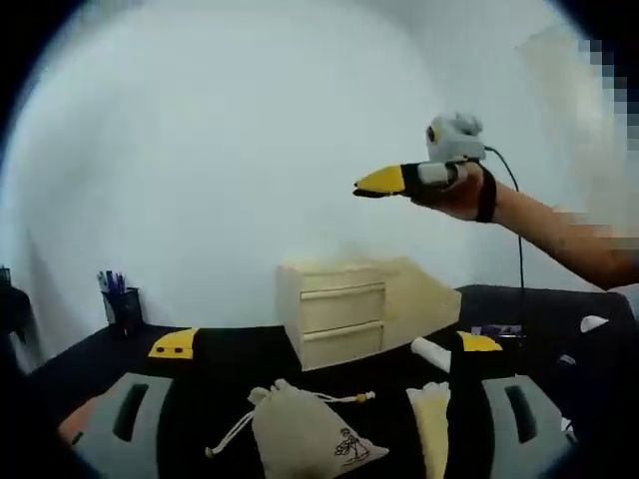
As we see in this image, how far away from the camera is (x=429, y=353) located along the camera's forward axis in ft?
0.80

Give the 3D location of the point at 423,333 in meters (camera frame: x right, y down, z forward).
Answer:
(0.186, 0.176, 0.333)

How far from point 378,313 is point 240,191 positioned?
0.38 metres

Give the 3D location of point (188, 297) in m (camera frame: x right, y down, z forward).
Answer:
(-0.307, 0.133, 0.394)

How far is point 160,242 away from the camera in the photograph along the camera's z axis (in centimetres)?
37.5

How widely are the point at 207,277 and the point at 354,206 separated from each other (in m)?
0.40

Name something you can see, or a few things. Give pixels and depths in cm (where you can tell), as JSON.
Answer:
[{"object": "white bottle", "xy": [431, 354], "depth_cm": 23.9}, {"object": "pen cup", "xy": [124, 307]}, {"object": "black table", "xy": [241, 348], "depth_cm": 32.2}, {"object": "drawstring pouch", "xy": [301, 434]}]

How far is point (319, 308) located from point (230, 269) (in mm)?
258

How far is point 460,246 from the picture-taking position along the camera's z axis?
0.68 m

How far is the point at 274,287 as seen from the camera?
461 millimetres

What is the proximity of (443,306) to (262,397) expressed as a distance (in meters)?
0.36

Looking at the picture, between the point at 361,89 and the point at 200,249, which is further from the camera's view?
the point at 361,89

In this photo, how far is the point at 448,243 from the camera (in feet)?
2.15

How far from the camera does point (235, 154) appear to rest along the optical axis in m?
0.44

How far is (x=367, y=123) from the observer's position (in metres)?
0.57

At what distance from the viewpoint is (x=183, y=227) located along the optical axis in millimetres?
397

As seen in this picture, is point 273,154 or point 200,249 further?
point 273,154

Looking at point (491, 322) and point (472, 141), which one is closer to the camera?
point (472, 141)
